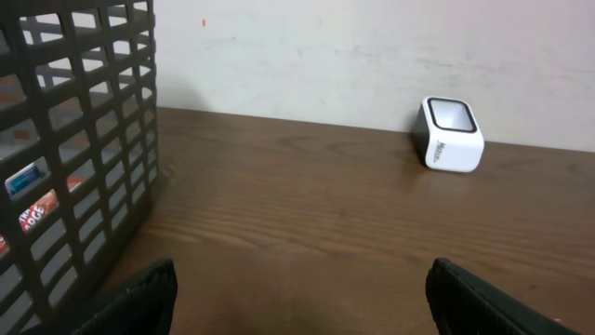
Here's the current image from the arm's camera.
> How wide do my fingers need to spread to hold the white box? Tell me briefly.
roughly 11.6 cm
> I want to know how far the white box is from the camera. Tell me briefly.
Maybe 46.8 cm.
